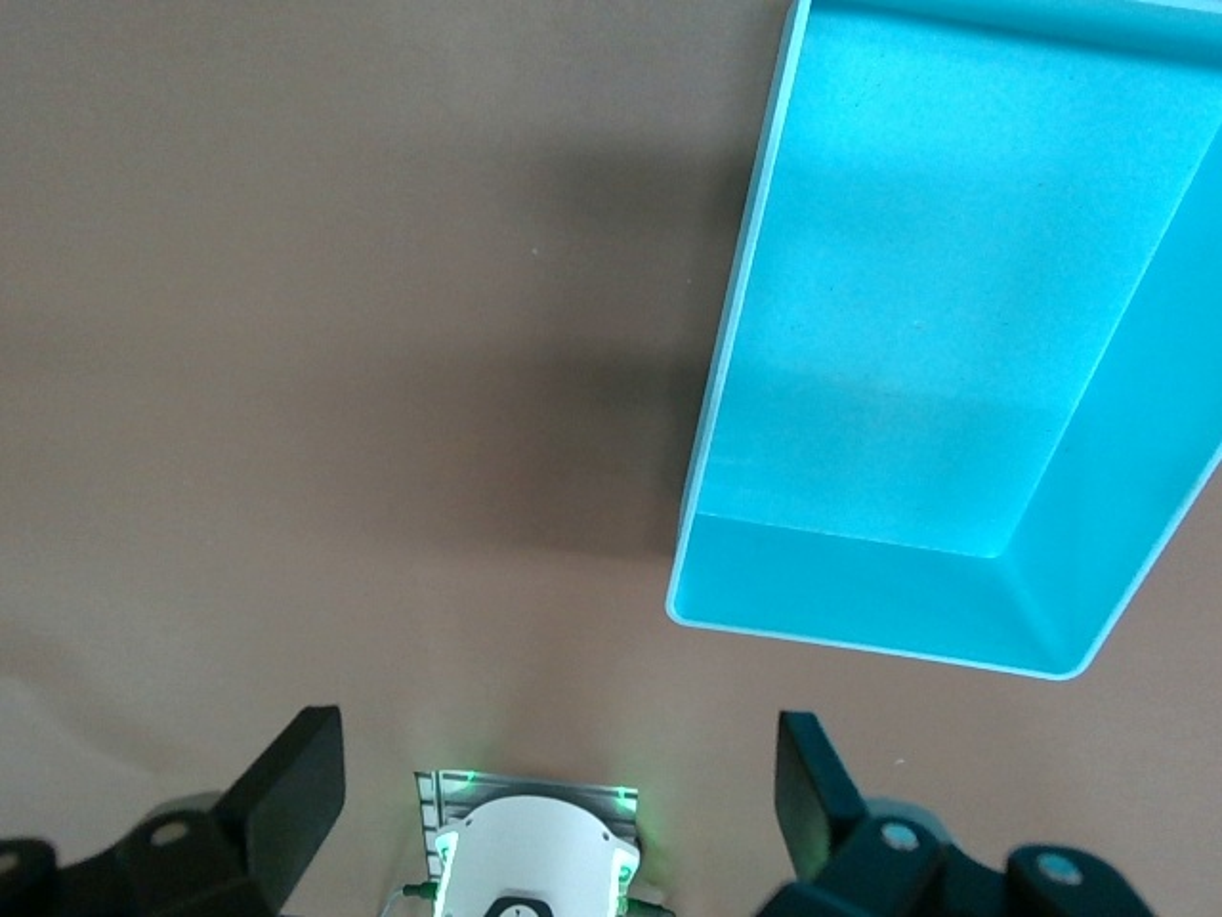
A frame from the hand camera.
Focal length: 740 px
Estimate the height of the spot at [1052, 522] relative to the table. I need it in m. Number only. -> 0.032
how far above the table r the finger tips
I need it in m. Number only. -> 0.305
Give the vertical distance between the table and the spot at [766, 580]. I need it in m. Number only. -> 0.057
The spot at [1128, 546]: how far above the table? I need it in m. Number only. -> 0.089
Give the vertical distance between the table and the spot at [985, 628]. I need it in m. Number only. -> 0.072
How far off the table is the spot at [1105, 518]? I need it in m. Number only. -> 0.066
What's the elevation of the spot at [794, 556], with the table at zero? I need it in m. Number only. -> 0.030
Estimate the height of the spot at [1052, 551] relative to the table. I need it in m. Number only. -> 0.043
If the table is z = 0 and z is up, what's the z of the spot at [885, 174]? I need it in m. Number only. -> 0.000
